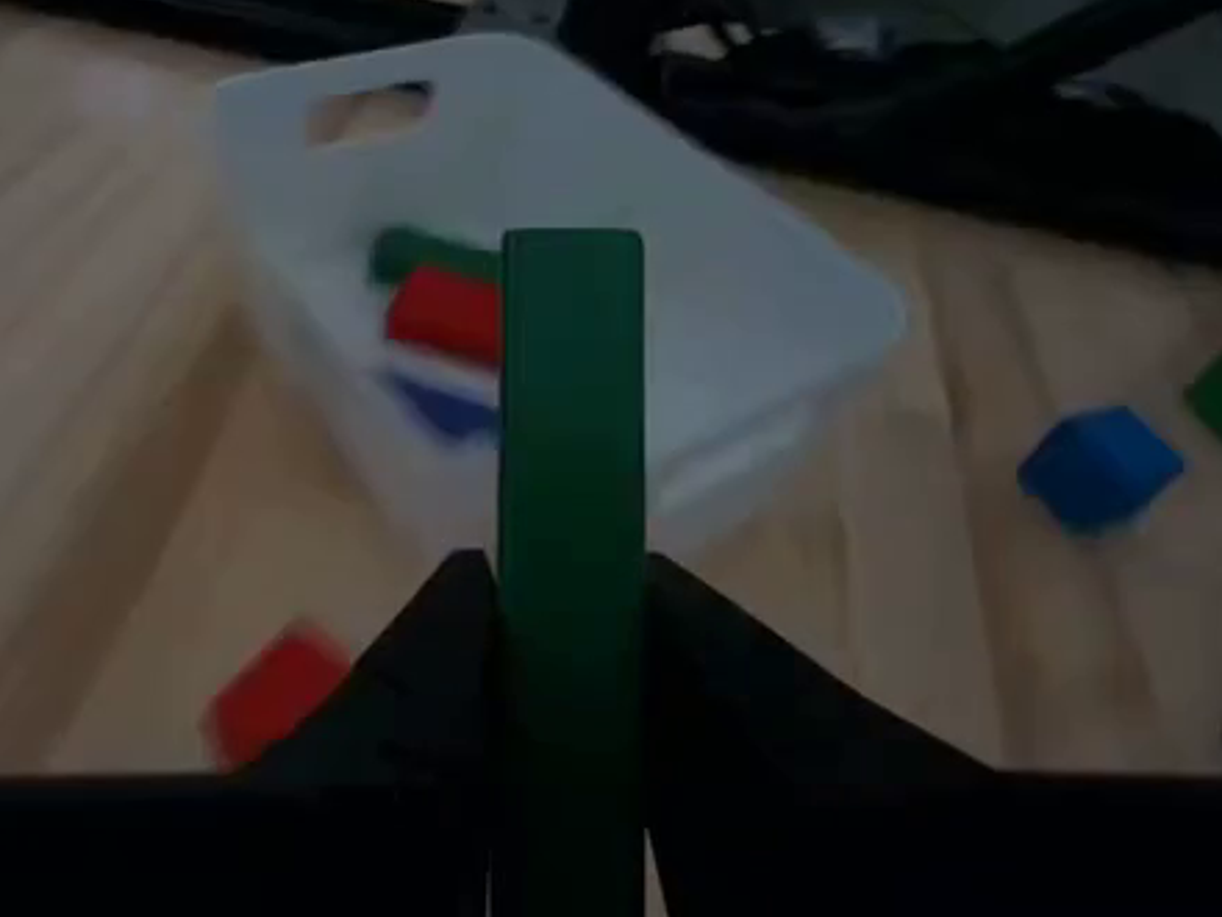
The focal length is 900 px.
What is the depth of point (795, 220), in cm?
27.1
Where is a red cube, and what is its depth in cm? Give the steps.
Pixel: (295, 673)
Edge pixels: (217, 751), (329, 639)
Size in pixels = √((329 − 217)² + (751 − 639)²) = 158 px
Real size ≈ 3.5 cm
Depth = focal length × real size ÷ size in pixels = 900 × 3.5 ÷ 158 = 19.9 cm
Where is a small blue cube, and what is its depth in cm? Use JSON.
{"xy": [1103, 465], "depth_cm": 29.9}
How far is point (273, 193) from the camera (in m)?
0.32
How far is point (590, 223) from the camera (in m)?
0.34
